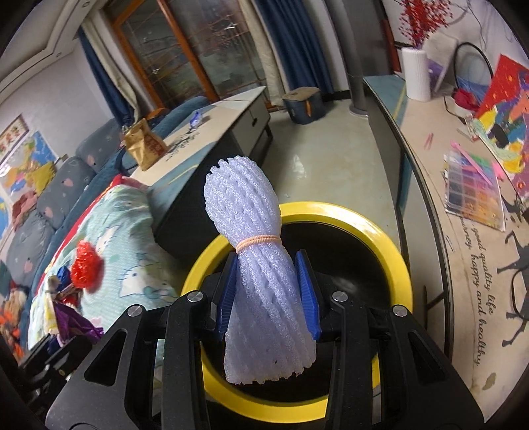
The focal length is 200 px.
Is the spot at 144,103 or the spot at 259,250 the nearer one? spot at 259,250
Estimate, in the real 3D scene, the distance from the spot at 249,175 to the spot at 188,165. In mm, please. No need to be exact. 697
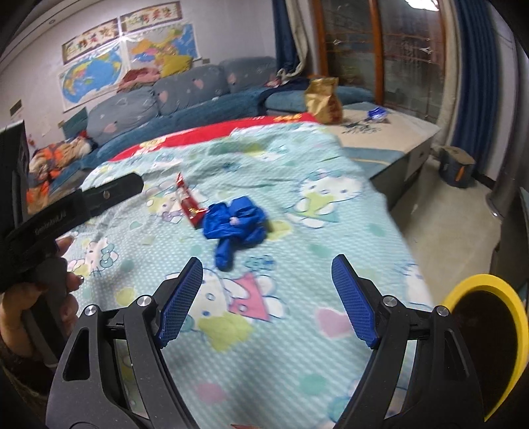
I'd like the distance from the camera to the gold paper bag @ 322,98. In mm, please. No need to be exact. 847
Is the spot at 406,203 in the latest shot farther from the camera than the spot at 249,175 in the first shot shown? Yes
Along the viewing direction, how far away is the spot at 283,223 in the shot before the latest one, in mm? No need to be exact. 284
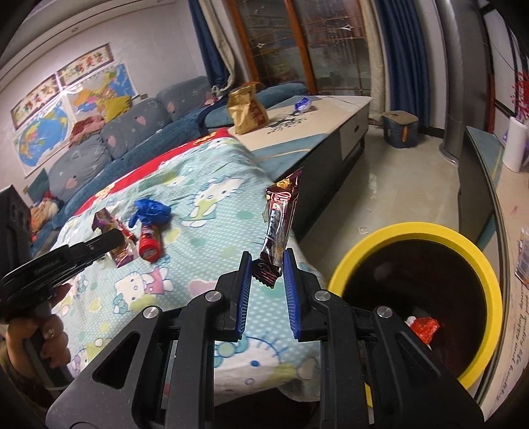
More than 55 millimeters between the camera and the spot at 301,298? Yes
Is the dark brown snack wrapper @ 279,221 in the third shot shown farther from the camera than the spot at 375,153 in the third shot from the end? No
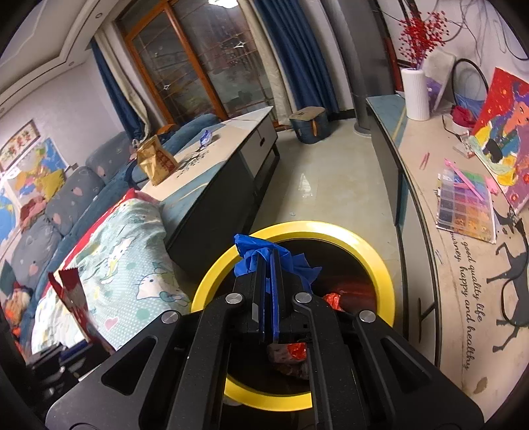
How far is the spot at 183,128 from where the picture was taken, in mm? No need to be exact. 1930
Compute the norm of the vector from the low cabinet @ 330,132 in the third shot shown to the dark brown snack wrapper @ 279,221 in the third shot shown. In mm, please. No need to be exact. 801
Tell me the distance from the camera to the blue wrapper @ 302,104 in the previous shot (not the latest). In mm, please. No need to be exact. 1080
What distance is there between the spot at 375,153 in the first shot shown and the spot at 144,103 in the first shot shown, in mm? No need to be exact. 2730
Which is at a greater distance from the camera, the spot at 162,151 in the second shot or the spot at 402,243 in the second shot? spot at 162,151 in the second shot
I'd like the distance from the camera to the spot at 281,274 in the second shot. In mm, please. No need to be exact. 181
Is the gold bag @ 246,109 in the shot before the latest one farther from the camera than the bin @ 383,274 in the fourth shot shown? Yes
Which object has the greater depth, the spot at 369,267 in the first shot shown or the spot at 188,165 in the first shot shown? spot at 188,165 in the first shot shown
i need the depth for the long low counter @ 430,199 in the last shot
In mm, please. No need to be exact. 317
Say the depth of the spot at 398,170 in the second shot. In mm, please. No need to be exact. 706
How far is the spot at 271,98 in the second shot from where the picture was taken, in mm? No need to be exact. 1822
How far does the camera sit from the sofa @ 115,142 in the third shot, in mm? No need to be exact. 1932
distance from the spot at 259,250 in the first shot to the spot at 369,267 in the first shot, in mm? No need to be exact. 183
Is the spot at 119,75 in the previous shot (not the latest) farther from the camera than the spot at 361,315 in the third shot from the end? Yes
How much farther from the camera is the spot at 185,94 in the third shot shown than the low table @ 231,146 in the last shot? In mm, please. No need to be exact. 1435
